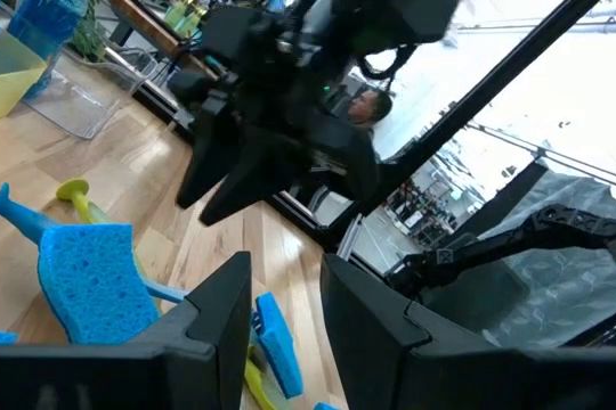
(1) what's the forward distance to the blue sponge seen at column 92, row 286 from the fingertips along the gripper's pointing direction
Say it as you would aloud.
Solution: Twelve centimetres.
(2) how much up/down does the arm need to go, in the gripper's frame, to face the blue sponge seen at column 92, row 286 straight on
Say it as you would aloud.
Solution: Eight centimetres down.
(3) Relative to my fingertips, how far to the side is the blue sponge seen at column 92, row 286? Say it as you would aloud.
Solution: Twelve centimetres to the left.
